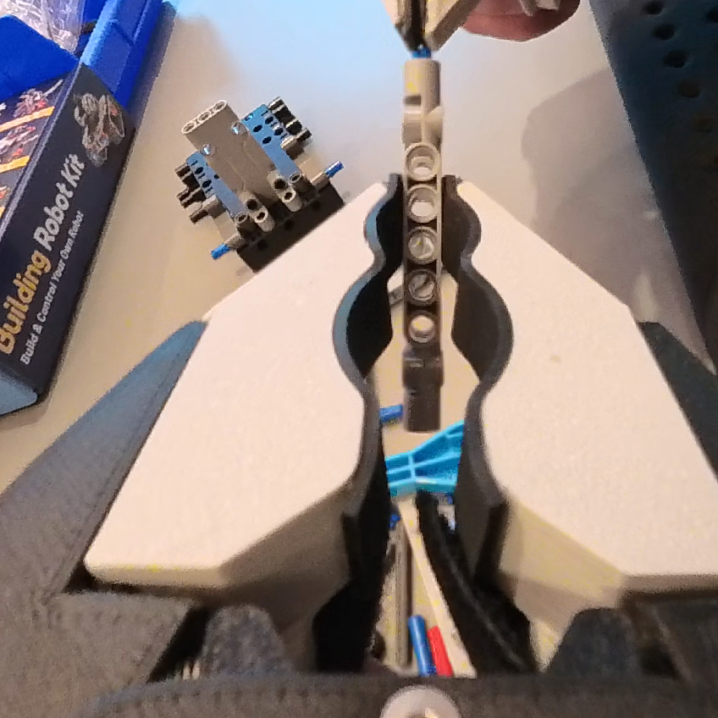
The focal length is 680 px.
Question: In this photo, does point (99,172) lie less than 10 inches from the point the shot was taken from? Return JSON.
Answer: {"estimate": false}

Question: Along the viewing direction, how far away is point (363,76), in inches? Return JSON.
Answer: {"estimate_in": 15.8}

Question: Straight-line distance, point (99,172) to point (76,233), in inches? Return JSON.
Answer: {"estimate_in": 2.1}

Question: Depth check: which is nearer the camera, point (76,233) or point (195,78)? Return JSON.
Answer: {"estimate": "point (76,233)"}

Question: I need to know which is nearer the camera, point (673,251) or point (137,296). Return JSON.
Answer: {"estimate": "point (673,251)"}

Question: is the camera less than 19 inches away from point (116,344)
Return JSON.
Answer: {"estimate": true}

